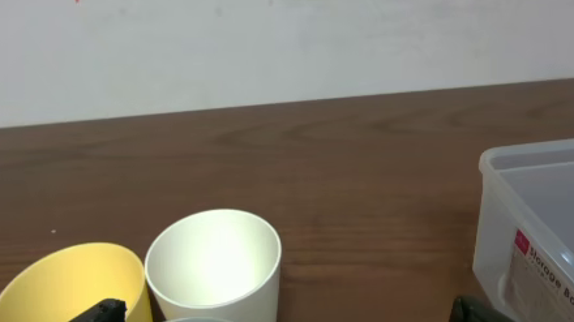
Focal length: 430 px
the spot at pixel [232, 218] camera distance: 26.1 centimetres
the spot at pixel [560, 67] or the spot at pixel [432, 245] farther away: the spot at pixel [560, 67]
the spot at pixel [429, 150]/the spot at pixel [528, 181] farther from lens: the spot at pixel [429, 150]
farther from lens, the spot at pixel [485, 52] or the spot at pixel [429, 174]: the spot at pixel [485, 52]
